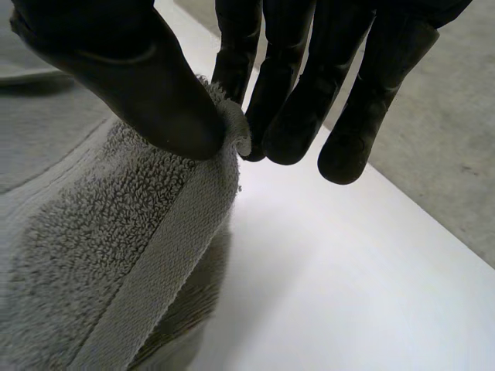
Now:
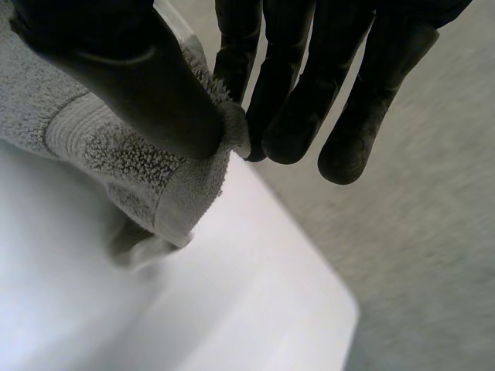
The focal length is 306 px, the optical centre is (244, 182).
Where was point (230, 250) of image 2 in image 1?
[358, 240]
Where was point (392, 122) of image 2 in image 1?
out of view
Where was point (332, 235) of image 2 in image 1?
[471, 207]
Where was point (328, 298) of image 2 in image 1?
[490, 292]
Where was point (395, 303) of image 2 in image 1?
out of view
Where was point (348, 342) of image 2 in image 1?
out of view
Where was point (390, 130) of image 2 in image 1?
out of view
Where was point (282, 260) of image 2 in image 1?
[418, 246]
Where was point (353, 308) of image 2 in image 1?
out of view
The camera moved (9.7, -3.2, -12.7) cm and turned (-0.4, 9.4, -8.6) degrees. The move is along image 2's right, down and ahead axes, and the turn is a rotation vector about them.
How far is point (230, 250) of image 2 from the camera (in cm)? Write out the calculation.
Match in image 1: (358, 240)
Lens distortion: small
With the camera's turn undone = (358, 240) rotated by (0.4, -9.4, 8.6) degrees = (295, 247)
Shift in x = 295 - 230 = 65 px
Pixels from centre = 295 - 244 = 51 px
Depth = (focal length × move right - pixels from centre × move ahead) / shift = (306 × 9.7 - 51 × (-12.7)) / 65 = (2968.2 - (-647.7)) / 65 = 3615.9 / 65 = 55.6 cm
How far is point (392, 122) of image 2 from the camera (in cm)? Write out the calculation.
Match in image 1: out of view, so can't triangulate
Estimated depth ≈ 63.7 cm
